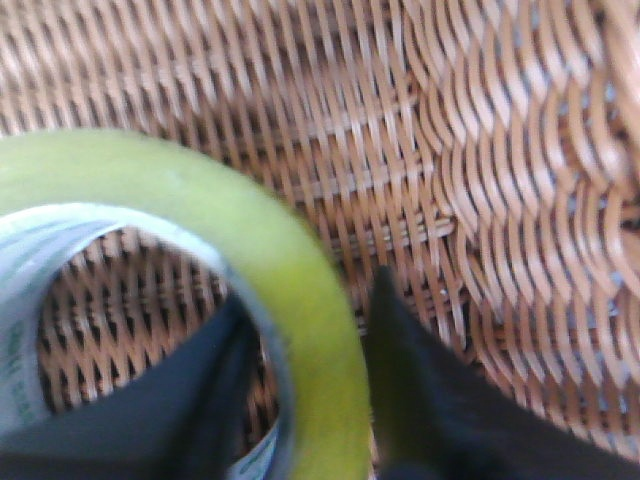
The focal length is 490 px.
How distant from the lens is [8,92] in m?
0.153

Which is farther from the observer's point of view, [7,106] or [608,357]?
[7,106]

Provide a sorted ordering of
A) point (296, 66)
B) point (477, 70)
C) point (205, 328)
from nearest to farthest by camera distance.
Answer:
1. point (205, 328)
2. point (477, 70)
3. point (296, 66)

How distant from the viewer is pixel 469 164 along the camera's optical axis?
13.3cm

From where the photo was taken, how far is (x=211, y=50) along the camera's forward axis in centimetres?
15.1

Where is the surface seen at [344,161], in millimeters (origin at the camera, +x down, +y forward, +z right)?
(-17, 149, 7)

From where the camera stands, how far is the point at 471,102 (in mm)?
129

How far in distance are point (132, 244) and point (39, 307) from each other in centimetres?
3.3

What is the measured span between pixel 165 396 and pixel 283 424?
0.033 m

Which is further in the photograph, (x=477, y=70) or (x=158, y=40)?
(x=158, y=40)

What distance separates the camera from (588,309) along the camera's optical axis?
4.41 inches

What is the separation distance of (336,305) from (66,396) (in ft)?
0.332

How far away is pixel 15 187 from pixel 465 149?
0.107m

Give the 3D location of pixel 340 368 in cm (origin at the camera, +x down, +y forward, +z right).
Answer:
(3.0, 9.7, 0.4)

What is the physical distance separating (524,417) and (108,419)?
0.059 metres

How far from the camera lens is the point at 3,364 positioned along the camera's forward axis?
5.39 inches

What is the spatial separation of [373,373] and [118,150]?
0.076 meters

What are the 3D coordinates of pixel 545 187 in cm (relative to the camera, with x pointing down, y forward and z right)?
(-0.7, 11.4, 5.2)

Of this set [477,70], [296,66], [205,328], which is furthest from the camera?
[296,66]

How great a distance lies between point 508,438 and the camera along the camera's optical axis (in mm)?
66

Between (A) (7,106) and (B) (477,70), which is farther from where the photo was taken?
(A) (7,106)

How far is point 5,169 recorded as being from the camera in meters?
0.098

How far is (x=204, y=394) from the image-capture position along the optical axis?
0.077 metres
